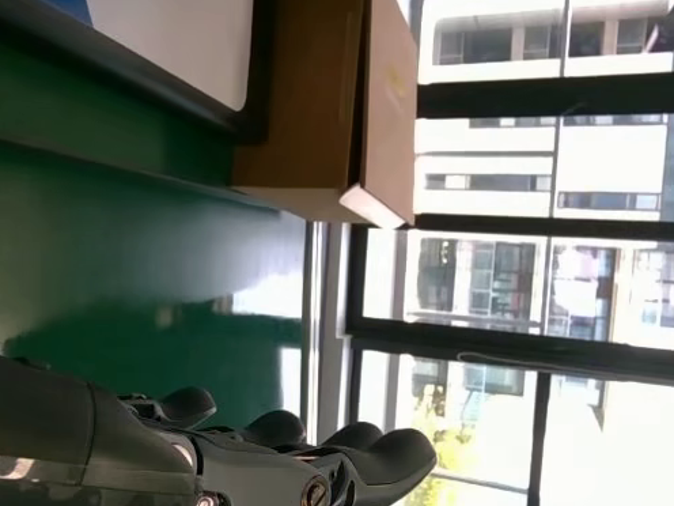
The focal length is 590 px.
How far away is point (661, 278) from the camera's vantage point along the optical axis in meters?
2.63

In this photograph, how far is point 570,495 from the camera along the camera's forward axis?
2.75 m

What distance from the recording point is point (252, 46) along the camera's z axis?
0.51 meters

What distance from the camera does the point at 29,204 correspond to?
1.149 ft

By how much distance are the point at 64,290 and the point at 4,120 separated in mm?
125

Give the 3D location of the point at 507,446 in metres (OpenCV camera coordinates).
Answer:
(0.815, 0.936, 2.868)

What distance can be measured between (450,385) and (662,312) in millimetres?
981

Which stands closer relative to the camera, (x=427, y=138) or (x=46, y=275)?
(x=46, y=275)

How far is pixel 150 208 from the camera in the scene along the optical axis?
476mm

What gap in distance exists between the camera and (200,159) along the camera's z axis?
19.68 inches

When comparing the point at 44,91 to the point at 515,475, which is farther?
the point at 515,475

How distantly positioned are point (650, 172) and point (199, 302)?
259.9cm

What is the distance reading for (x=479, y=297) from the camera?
113.99 inches

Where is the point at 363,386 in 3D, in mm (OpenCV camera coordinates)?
(137, 721, 3148)

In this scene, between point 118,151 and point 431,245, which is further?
point 431,245

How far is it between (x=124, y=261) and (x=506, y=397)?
2.70 meters

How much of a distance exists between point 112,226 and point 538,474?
2.83 metres

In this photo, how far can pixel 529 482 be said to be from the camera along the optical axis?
282.0 centimetres

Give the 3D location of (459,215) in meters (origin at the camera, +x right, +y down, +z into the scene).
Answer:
(0.591, -0.179, 2.944)

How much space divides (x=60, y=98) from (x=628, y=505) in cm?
297.8

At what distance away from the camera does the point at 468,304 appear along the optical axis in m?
2.91
